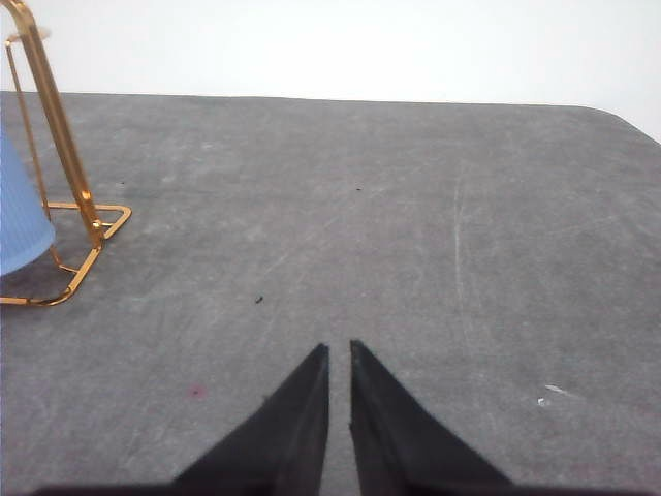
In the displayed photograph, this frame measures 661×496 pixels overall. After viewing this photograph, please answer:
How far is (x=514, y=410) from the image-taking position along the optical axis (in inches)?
9.67

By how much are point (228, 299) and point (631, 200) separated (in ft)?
1.265

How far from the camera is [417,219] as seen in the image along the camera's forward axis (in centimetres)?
40.8

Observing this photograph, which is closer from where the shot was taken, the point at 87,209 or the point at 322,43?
the point at 87,209

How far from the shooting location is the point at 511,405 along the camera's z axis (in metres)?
0.248

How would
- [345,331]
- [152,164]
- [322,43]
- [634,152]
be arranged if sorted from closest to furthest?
[345,331] < [152,164] < [634,152] < [322,43]

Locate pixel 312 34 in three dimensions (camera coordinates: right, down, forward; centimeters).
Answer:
(-3.6, -28.6, 63.3)

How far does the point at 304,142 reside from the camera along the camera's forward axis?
550mm

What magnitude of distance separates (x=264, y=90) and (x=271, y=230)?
367mm

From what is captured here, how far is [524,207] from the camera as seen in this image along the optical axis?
43.1cm

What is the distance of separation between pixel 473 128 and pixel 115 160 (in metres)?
0.428

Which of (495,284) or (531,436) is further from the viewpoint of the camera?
(495,284)

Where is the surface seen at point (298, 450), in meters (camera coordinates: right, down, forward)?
(-0.007, 0.033, 0.076)

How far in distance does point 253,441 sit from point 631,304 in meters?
0.324

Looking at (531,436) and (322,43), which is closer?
(531,436)

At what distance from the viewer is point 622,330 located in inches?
11.78

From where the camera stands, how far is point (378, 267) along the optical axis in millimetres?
347

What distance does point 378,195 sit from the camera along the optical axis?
1.455 ft

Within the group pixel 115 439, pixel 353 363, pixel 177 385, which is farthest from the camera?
pixel 177 385

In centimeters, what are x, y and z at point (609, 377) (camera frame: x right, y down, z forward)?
(15.3, 7.4, 26.6)

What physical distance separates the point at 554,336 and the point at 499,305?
38 millimetres

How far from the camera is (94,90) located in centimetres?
68.5

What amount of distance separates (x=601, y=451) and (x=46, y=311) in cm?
32.5
